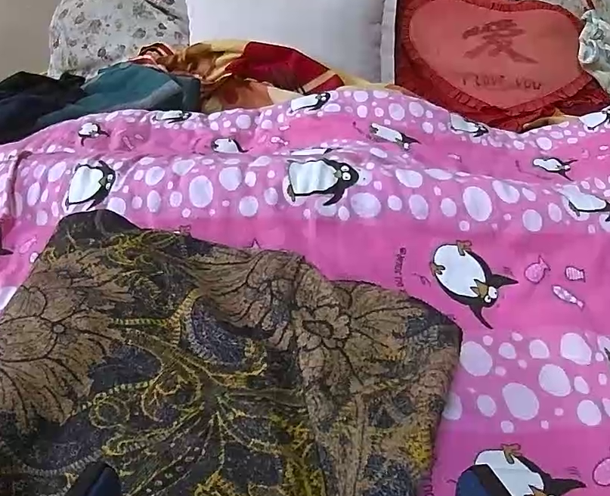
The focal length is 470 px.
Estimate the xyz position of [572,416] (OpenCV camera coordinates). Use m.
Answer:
(0.133, 0.076, 0.188)

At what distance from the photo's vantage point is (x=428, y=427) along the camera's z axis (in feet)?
0.48

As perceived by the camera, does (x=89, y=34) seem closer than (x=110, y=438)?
No

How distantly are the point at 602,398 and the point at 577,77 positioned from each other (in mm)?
653

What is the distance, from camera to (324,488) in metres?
0.13

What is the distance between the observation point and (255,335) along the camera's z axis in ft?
0.67

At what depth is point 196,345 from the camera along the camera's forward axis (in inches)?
7.95

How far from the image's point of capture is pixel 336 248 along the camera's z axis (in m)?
0.29

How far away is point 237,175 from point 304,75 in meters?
0.42

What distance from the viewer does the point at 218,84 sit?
720 mm

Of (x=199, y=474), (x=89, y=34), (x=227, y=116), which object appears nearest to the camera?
(x=199, y=474)

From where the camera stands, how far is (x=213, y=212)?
1.013 feet

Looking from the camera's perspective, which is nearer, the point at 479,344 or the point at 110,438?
the point at 110,438

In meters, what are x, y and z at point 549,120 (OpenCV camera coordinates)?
(0.343, -0.196, 0.581)

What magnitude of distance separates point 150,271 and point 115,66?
0.72 meters

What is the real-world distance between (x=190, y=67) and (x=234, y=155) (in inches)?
19.91

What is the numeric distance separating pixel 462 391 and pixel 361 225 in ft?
0.40

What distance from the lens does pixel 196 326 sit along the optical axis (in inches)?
8.23

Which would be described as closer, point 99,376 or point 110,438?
point 110,438

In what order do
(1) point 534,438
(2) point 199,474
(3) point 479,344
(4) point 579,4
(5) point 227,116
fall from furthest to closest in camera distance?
(4) point 579,4, (5) point 227,116, (3) point 479,344, (1) point 534,438, (2) point 199,474

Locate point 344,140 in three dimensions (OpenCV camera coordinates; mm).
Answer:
(39, -108, 454)

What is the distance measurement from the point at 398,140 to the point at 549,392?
1.087 feet

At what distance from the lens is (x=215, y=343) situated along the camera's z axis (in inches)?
7.87
